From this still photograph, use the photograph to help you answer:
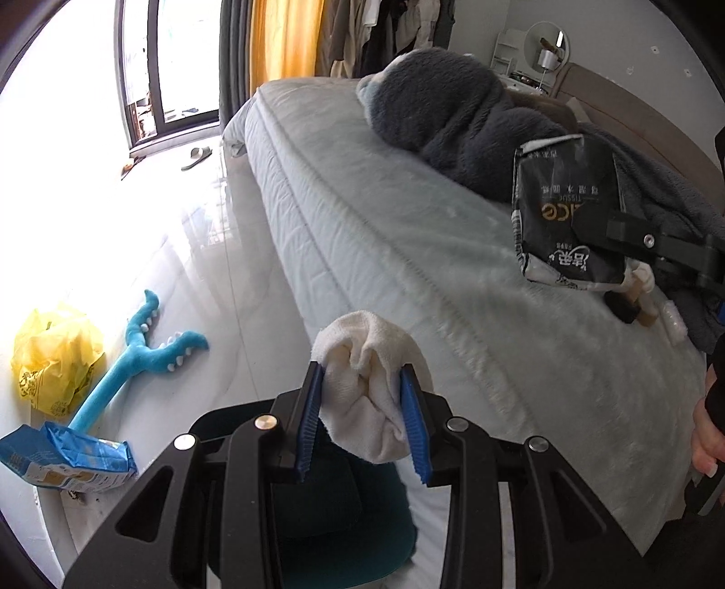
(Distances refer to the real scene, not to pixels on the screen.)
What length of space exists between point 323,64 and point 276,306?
1567 mm

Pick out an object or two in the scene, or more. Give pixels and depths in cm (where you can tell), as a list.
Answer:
- bed (385,217): 24.2 cm
- wrapper (569,213): 9.7 cm
- blue pack (63,458)
- yellow plastic bag (54,358)
- dark fleece blanket (462,117): 26.2 cm
- slipper (197,156): 119.3 cm

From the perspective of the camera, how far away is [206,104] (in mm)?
1427

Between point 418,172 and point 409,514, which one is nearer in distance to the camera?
point 409,514

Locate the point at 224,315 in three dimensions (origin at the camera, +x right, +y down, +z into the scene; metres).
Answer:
(-0.346, 0.037, 0.655)

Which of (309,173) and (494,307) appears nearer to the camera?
(494,307)

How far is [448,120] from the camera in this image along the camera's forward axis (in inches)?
10.70

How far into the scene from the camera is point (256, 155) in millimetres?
627

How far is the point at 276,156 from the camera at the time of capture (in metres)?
0.472

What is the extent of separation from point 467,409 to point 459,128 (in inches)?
11.72

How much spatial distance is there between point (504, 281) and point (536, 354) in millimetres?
61

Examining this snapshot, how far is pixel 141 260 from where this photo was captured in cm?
73.6

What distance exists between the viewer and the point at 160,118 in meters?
1.268

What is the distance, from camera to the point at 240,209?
3.083 feet

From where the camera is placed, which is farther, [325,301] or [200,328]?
[200,328]

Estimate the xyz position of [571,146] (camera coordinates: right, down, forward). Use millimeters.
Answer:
(103, -75, 91)

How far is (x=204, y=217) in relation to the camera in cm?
89.9

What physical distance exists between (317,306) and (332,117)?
1.119 feet
